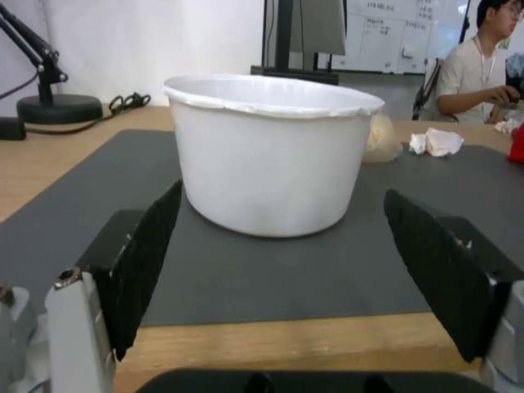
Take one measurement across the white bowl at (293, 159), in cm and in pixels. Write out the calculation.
True size ≈ 16.9 cm
Endpoints: (177, 147), (359, 166)
Size in the image = √((359 − 177)² + (166 − 147)²) = 183 px
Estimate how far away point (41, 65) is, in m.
0.502
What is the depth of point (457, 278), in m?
0.080
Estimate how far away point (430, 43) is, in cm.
269.7
